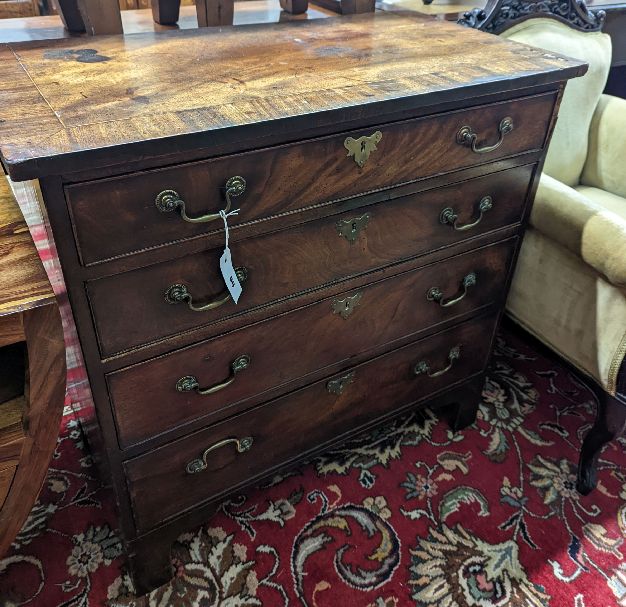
| line length the third drawer @ (301, 343) to the white string tie @ (226, 222) | 0.3 m. |
| longer object the top drawer @ (294, 176) vs the white paper auction tag @ (228, 263) | The top drawer. |
| camera depth of the white string tie @ (226, 222) | 1.1 m. |
| camera depth of the white paper auction tag @ (228, 263) | 1.2 m. |
| measured distance the bottom drawer @ (299, 421) to the white paper auction tag @ (228, 263) | 0.4 m. |
